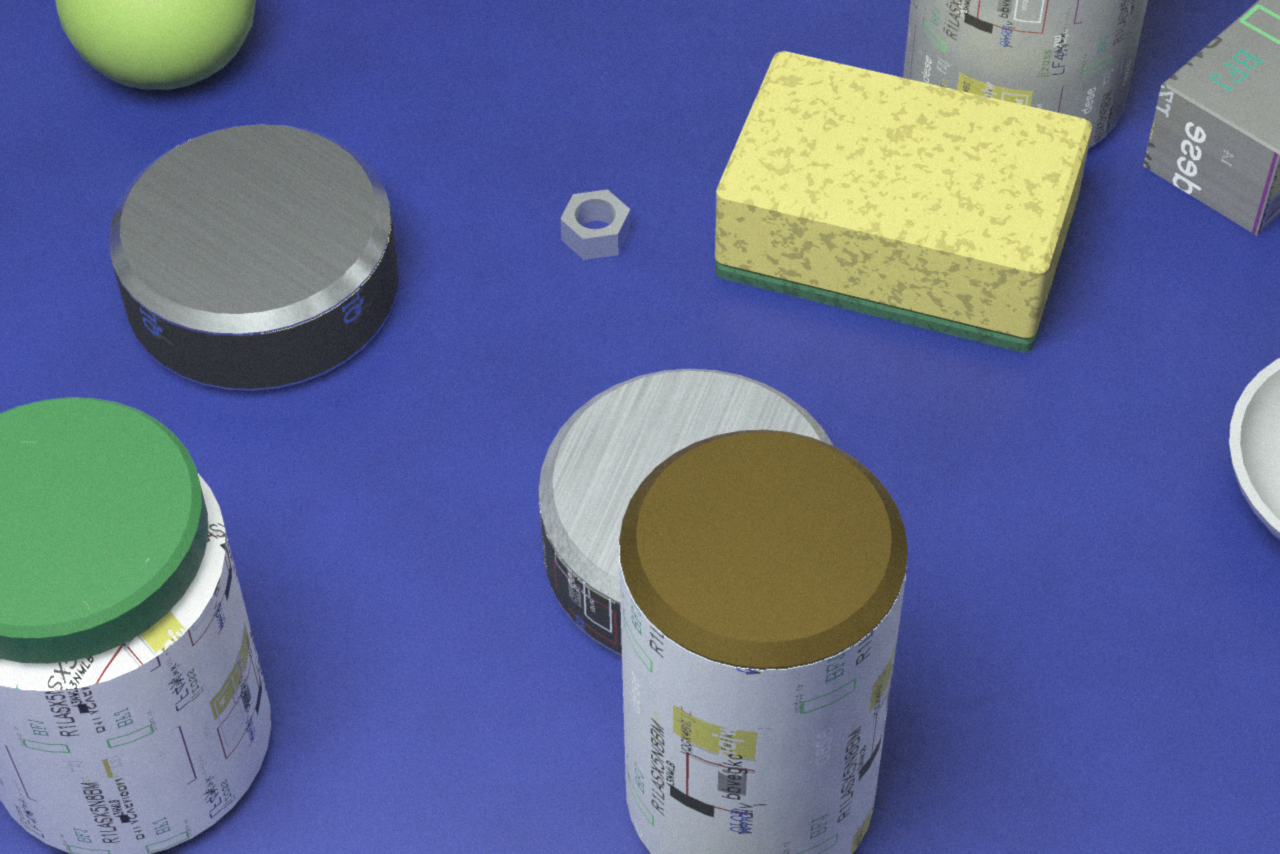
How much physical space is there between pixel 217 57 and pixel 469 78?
84 millimetres

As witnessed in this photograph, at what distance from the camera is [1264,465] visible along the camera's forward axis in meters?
0.700

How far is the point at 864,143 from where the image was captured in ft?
2.413

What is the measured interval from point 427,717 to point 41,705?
125mm

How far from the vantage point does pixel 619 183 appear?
780 millimetres

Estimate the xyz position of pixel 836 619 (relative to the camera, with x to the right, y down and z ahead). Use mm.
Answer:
(43, 43, 533)

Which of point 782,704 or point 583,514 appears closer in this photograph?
point 782,704

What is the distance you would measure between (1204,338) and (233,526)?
0.981ft

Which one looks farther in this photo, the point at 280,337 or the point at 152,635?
the point at 280,337

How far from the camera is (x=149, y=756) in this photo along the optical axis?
594 millimetres

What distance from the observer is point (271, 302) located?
70.5 cm

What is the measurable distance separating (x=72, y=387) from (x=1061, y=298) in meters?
0.305

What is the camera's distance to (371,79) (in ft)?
2.659

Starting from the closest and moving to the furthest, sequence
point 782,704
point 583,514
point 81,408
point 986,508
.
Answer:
point 782,704, point 81,408, point 583,514, point 986,508

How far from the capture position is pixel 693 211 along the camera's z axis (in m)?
0.773

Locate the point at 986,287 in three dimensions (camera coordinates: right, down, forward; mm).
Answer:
(103, -42, 717)

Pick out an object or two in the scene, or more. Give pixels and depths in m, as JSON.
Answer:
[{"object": "jar", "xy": [118, 635], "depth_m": 0.557}, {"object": "can", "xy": [255, 256], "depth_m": 0.716}]

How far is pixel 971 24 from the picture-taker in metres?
0.740
